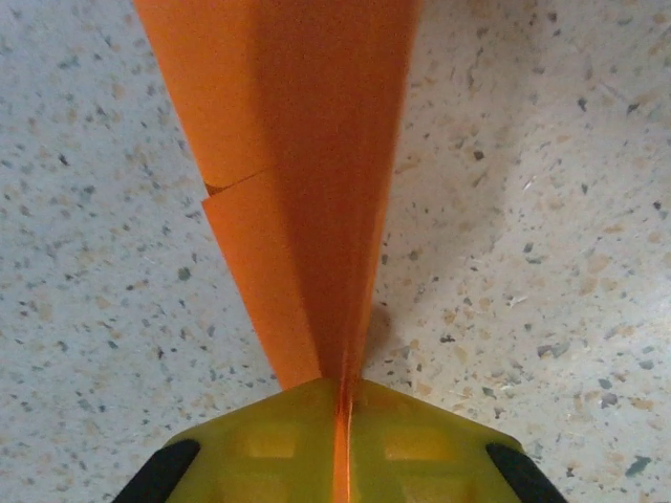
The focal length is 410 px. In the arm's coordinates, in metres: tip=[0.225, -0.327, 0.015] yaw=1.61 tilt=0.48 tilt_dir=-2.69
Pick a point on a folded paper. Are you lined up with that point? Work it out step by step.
Folded paper: at (304, 157)
Spot straight below the gripper: (345, 393)
Error right in the image ≈ -0.008 m
Error up in the image ≈ 0.055 m
Image right, in the arm's axes = (cos(yaw), sin(yaw)) = (cos(1.61), sin(1.61)) = (-0.039, 0.999)
Image up, in the arm's axes = (-sin(yaw), cos(yaw)) = (-0.999, -0.039)
Move = error right × image right + error up × image up = -0.008 × (-0.039, 0.999) + 0.055 × (-0.999, -0.039) = (-0.055, -0.010) m
Target = tip + move = (0.225, -0.327) + (-0.055, -0.010) = (0.170, -0.337) m
Length of the move = √((-0.055)² + (-0.010)²) = 0.056 m
Lined up (within 0.02 m)? 0.056 ≥ 0.02, so no
